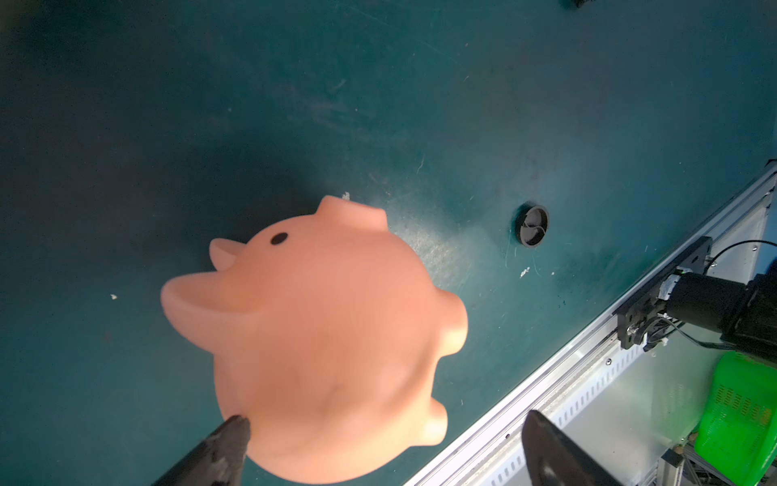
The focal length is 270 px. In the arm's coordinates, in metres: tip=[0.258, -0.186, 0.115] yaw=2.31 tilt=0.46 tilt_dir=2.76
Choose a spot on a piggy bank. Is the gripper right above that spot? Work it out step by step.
Piggy bank: pixel (322, 318)
Going straight down, the gripper lands at: (385, 406)
Gap right in the image ≈ -0.017 m
Gap up in the image ≈ 0.029 m
Image right, in the arm's axes = (cos(yaw), sin(yaw)) = (cos(2.31), sin(2.31)) = (-0.674, 0.739)
Image up, in the arm's axes = (-sin(yaw), cos(yaw)) = (-0.739, -0.674)
Move = gap right × image right + gap up × image up = -0.017 × (-0.674, 0.739) + 0.029 × (-0.739, -0.674) = (-0.010, -0.032) m
Target = tip + move = (0.258, -0.186) + (-0.010, -0.032) = (0.248, -0.218) m
Distance to move = √((-0.010)² + (-0.032)²) = 0.034 m
Lined up (within 0.02 m)? 0.034 ≥ 0.02, so no
